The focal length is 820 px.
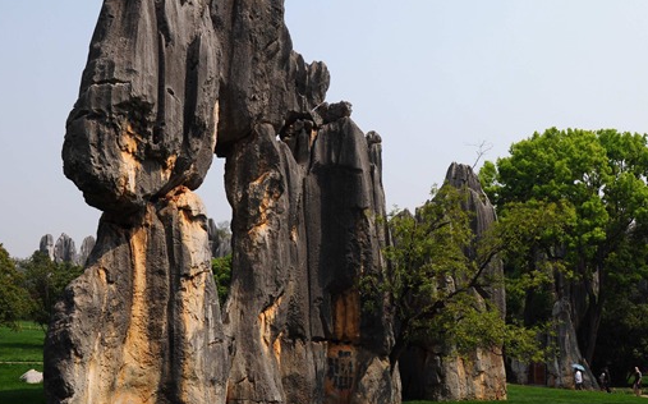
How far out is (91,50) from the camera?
2064cm

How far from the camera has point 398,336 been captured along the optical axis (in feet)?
102

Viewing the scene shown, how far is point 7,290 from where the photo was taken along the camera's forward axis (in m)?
46.7

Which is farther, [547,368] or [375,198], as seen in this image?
[547,368]

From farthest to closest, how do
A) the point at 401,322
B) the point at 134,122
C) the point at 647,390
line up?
1. the point at 647,390
2. the point at 401,322
3. the point at 134,122

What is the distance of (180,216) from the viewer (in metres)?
22.8

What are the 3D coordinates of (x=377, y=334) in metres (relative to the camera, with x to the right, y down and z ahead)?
(2.01, 4.95, 30.87)

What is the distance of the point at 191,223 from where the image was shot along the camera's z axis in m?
23.1

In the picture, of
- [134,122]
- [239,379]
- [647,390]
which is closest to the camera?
[134,122]

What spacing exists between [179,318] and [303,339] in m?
7.90

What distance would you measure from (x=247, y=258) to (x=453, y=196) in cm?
821

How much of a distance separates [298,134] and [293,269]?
5.88 metres

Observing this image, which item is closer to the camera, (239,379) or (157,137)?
(157,137)

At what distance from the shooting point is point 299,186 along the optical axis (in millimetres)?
30179

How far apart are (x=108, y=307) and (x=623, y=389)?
37956mm

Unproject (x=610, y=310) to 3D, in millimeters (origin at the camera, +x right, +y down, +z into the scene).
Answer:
(18507, 6993, 52511)

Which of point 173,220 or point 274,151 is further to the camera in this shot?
point 274,151

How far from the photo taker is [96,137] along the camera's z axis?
64.7 ft

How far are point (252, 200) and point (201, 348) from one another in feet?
21.7

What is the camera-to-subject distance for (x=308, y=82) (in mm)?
32618

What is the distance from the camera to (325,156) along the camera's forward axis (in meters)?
31.6

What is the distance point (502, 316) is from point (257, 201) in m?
14.3

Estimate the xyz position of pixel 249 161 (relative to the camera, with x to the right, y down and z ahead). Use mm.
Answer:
(-2490, -1358, 27887)
